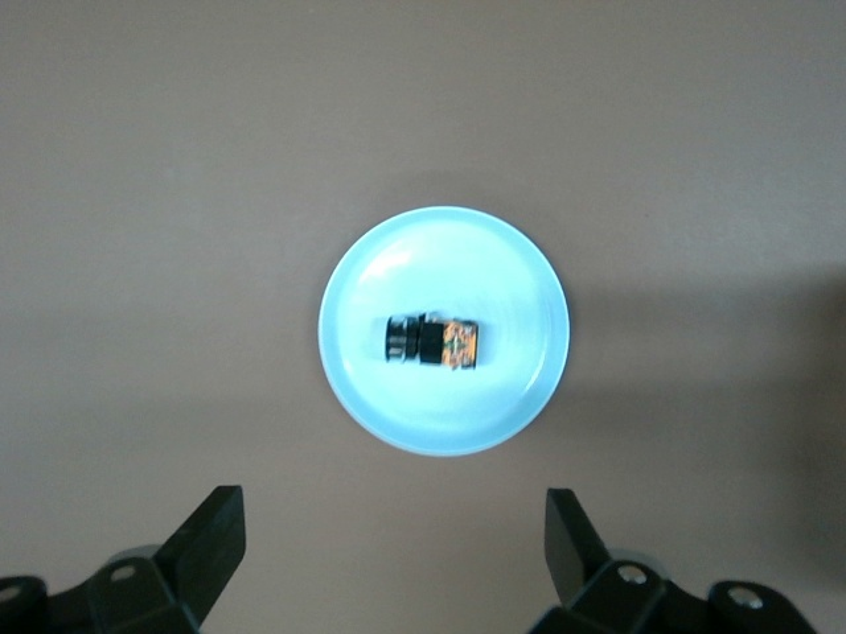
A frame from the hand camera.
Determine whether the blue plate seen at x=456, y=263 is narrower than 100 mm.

No.

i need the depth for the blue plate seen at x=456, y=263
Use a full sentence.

The blue plate seen at x=456, y=263 lies at roughly 0.385 m from the camera.

